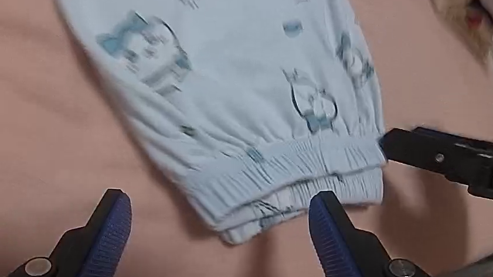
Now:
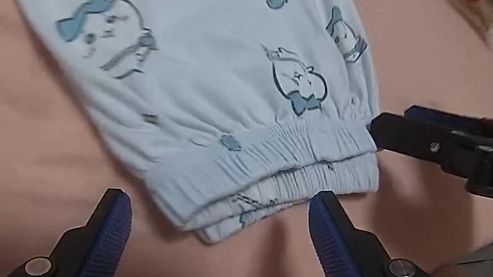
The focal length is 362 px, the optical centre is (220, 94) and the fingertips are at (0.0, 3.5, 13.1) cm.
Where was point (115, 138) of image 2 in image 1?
[157, 146]
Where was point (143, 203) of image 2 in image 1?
[174, 205]
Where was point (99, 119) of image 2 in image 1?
[142, 129]
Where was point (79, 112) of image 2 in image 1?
[117, 121]
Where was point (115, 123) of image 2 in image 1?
[156, 133]
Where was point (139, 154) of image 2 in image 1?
[178, 162]
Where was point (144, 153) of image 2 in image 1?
[184, 161]
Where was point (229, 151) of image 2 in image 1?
[255, 162]
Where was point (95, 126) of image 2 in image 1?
[133, 135]
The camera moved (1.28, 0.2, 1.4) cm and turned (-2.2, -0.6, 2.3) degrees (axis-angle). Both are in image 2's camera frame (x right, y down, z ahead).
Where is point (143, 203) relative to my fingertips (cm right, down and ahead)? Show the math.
Match in image 1: (174, 205)
Lens distortion: small
With the camera's turn undone = (174, 205) rotated by (2.2, 0.6, -2.3) degrees = (182, 191)
Disparity in x = 182 − 143 = 39 px
Pixels from centre = 182 − 220 = -38 px
Depth = (focal length × move right − pixels from centre × move ahead) / disparity = (362 × 1.28 − (-38) × 1.4) / 39 = (463.36 − (-53.2)) / 39 = 516.56 / 39 = 13.2 cm
Right of the camera ≈ -3.0 cm
Down from the camera ≈ 4.2 cm
From the fingertips = (right, down, depth) − fingertips = (-3.0, 4.2, 13.2) − (0.0, 3.5, 13.1) = (-3.0, 0.7, 0.1) cm
Is that point where the fingertips would close? maybe
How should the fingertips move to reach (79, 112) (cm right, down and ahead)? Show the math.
Match in image 1: (117, 121)
Lens distortion: too large to triangulate
Depth ≈ 13.6 cm
Right of the camera ≈ -5.6 cm
Down from the camera ≈ 0.7 cm
From the fingertips = (right, down, depth) − fingertips = (-5.6, 0.7, 13.6) − (0.0, 3.5, 13.1) = (-5.6, -2.8, 0.5) cm
Is that point where the fingertips would close? no
